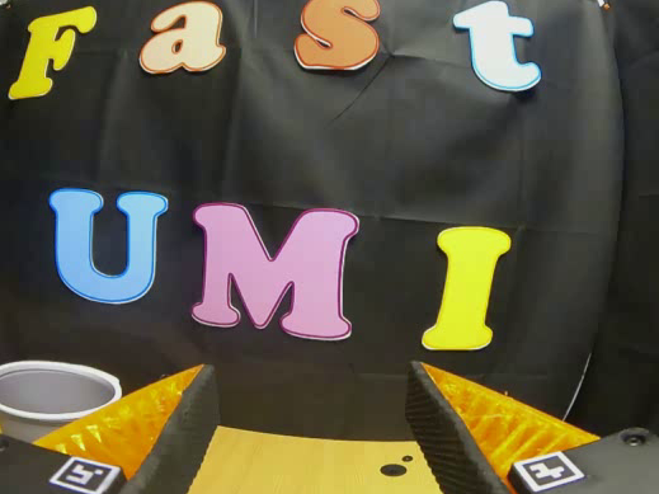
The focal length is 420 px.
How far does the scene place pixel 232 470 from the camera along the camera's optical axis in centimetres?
68.1

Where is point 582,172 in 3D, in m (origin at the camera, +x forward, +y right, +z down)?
(0.761, 0.565, -0.169)

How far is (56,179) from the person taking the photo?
0.850 m

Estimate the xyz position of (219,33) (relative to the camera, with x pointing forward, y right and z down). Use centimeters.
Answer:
(84.6, -27.1, -59.4)

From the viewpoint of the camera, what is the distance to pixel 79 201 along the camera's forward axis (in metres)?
0.846

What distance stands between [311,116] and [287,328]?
20.03 inches

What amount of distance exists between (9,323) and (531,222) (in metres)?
1.364

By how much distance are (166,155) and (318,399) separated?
70.7 cm

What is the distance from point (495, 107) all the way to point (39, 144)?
115.3 cm

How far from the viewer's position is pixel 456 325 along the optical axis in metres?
0.800

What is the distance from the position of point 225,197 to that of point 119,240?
28.2cm

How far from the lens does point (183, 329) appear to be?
0.843 m

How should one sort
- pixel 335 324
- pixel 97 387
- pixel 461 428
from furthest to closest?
1. pixel 335 324
2. pixel 97 387
3. pixel 461 428

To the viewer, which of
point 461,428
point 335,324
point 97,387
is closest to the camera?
point 461,428

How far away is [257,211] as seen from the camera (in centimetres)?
82.2

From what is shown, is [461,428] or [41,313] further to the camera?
[41,313]

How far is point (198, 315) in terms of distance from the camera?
0.835m

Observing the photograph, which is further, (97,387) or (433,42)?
(433,42)

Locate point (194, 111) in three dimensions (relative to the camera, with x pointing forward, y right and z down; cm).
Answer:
(84.2, -30.9, -34.9)

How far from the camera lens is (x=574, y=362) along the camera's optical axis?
76.8 cm

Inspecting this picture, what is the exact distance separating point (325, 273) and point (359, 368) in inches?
9.68

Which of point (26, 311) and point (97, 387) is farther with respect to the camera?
point (26, 311)

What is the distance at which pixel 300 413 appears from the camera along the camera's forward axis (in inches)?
33.53
